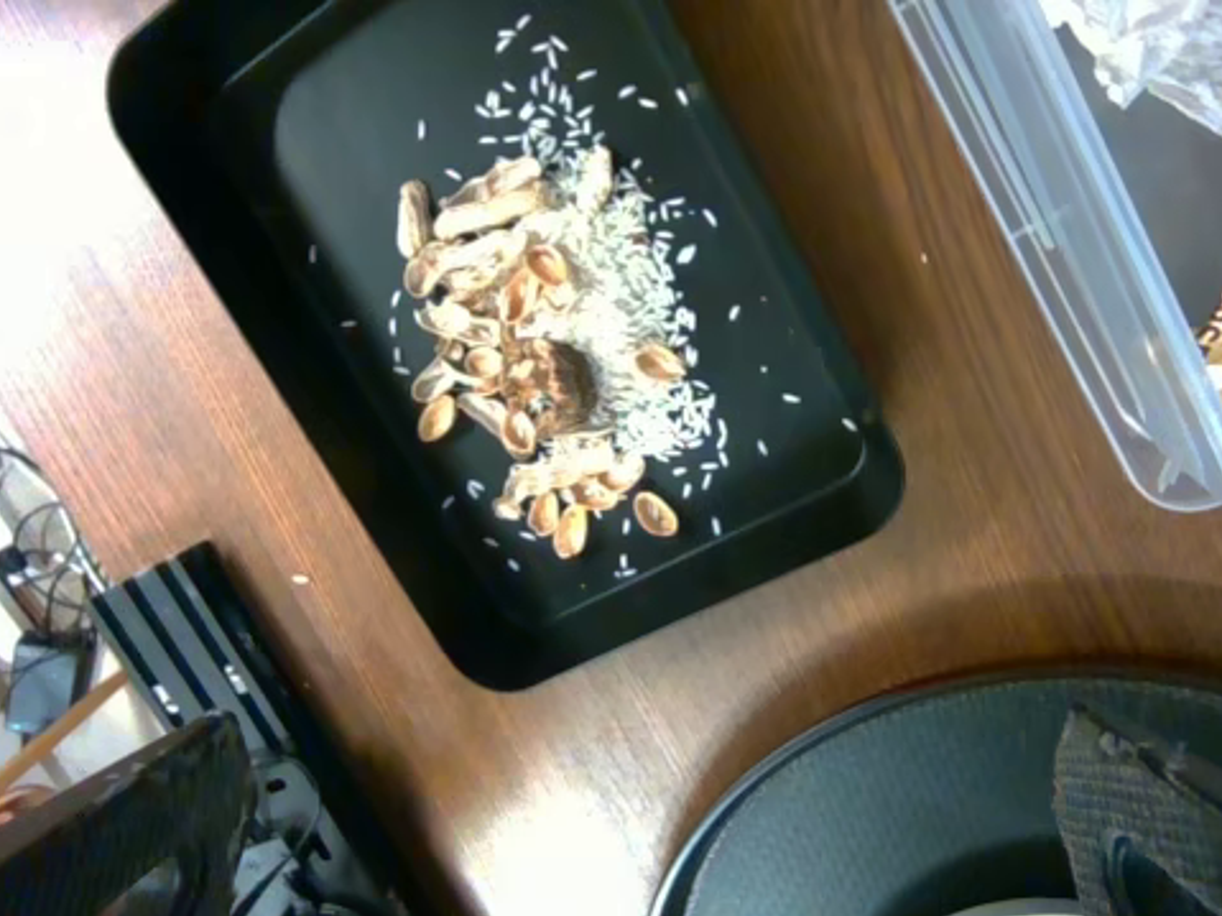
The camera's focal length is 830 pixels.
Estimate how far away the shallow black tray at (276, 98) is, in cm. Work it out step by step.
Physical size: about 19.1 cm
Opposite edges: (284, 397), (738, 152)
Size in the image = sqrt((738 - 284)^2 + (397 - 152)^2) = 516 px
Distance from the camera = focal length * physical size / size in the image = 830 * 19.1 / 516 = 30.7 cm
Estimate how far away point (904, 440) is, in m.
0.313
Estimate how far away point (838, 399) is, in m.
0.309
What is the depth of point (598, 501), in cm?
33.3
